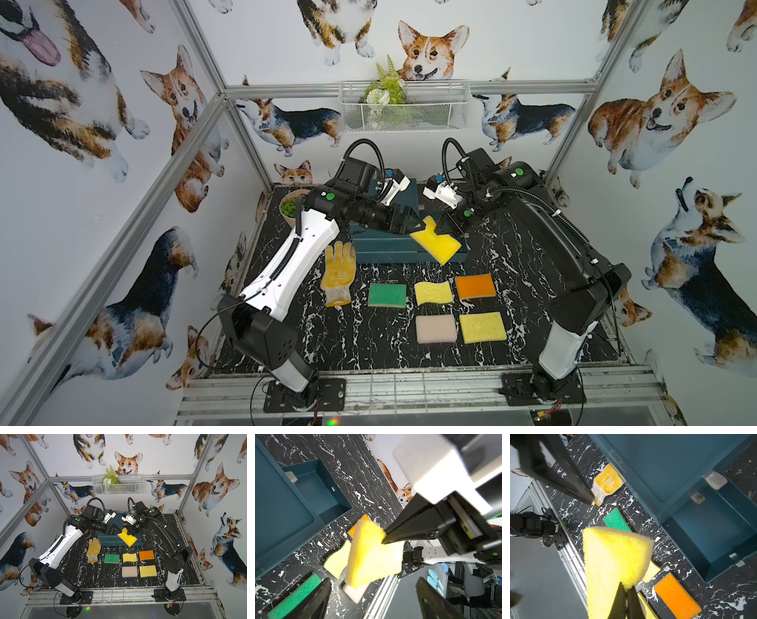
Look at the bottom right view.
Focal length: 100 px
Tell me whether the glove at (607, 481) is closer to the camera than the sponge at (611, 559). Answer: nope
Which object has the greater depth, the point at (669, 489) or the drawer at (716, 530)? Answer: the drawer at (716, 530)
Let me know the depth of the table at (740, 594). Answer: 288 mm
